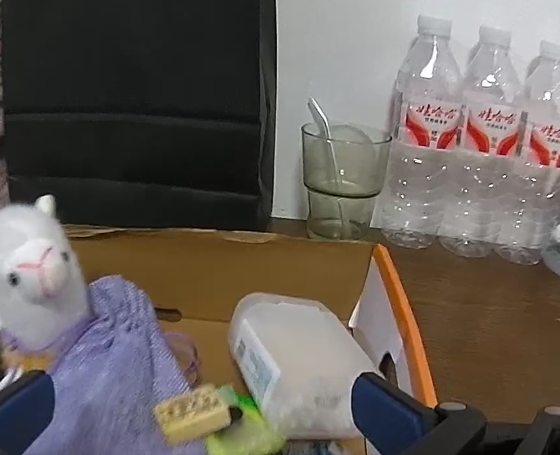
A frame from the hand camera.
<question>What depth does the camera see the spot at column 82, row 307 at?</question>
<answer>22.6 centimetres</answer>
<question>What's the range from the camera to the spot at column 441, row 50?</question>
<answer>41.2 centimetres</answer>
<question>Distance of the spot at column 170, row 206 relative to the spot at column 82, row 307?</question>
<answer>20.4 centimetres</answer>
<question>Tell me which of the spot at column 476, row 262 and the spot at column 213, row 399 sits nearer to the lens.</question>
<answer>the spot at column 213, row 399</answer>
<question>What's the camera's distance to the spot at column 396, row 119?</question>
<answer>44.5 centimetres</answer>
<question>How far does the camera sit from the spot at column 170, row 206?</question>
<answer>42.1 centimetres</answer>
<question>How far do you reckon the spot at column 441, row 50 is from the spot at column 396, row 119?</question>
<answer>8.1 centimetres</answer>
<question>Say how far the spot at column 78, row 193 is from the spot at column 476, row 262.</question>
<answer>39.9 centimetres</answer>
